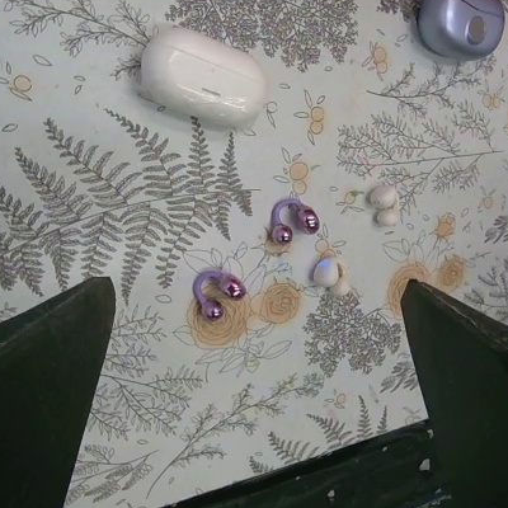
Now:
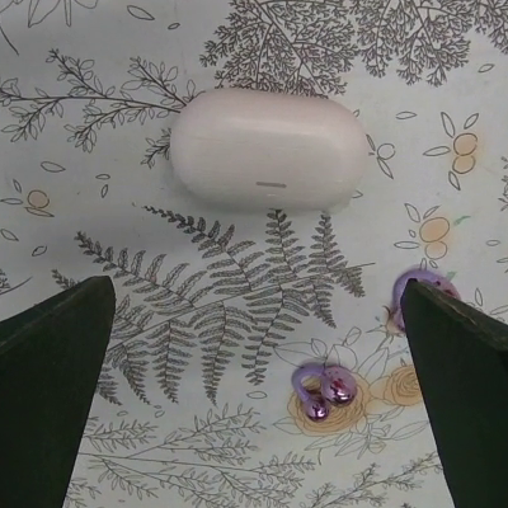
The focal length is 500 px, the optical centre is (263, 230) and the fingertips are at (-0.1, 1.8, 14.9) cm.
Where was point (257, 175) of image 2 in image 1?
[203, 83]
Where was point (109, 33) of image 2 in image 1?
out of view
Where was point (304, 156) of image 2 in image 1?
[233, 79]
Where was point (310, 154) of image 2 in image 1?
[236, 79]
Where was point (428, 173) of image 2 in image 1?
[296, 128]
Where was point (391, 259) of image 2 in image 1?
[271, 189]
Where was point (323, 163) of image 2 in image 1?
[243, 87]
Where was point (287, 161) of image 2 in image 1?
[223, 80]
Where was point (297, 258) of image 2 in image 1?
[209, 175]
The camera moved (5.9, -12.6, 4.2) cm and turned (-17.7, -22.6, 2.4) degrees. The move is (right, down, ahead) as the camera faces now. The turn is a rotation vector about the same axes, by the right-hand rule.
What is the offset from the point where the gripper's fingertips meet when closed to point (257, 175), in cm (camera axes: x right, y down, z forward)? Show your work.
In image 1: (203, 83)
Lens distortion: small
Without the rotation = (203, 83) rotated by (17.7, 22.6, -2.4) degrees = (401, -120)
Shift in y = -120 − 175 = -295 px
Pixels from centre = -120 − 230 = -350 px
Depth = (focal length × move down − pixels from centre × move ahead) ÷ shift = (500 × (-12.6) − (-350) × 4.2) ÷ (-295) = (-6300 − (-1470)) ÷ (-295) = -4830 ÷ (-295) = 16.4 cm
Right of the camera = (x − centre x) × depth ÷ focal length = (257 − 263) × 16.4 ÷ 500 = -0.2 cm
Down from the camera = (y − centre y) × depth ÷ focal length = (175 − 230) × 16.4 ÷ 500 = -1.8 cm
From the fingertips = (right, down, depth) − fingertips = (-0.2, -1.8, 16.4) − (-0.1, 1.8, 14.9) = (-0.1, -3.6, 1.5) cm
Between the fingers? no
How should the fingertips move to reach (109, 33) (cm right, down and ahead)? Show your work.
In image 1: out of view, so can't triangulate
Depth by eye ≈ 16.4 cm
Right of the camera = (x − centre x) × depth ÷ focal length = (109 − 263) × 16.4 ÷ 500 = -5.1 cm
Down from the camera = (y − centre y) × depth ÷ focal length = (33 − 230) × 16.4 ÷ 500 = -6.5 cm
From the fingertips = (right, down, depth) − fingertips = (-5.1, -6.5, 16.4) − (-0.1, 1.8, 14.9) = (-5.0, -8.3, 1.5) cm
Between the fingers? no
